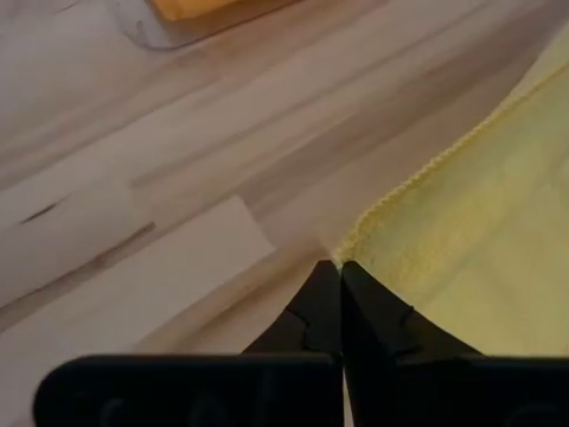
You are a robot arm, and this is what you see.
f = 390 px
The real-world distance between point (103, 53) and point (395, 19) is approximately two hundred two millimetres.
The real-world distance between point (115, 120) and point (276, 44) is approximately one hundred sixteen millimetres.
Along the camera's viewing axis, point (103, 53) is two hundred forty-seven millimetres out.
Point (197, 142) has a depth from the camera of two hundred forty-four millimetres.
